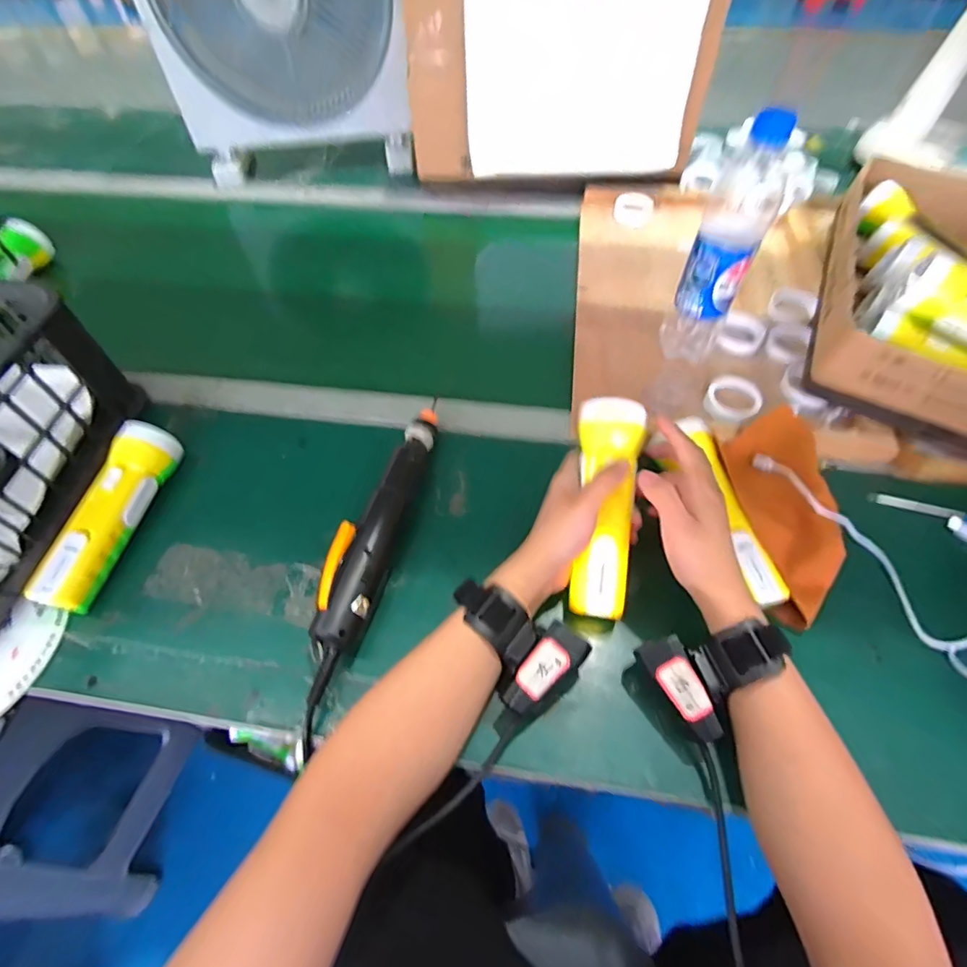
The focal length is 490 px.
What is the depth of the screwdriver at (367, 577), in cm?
42.3
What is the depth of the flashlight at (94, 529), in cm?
44.4
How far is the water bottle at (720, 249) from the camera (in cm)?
48.3
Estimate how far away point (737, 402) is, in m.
0.498
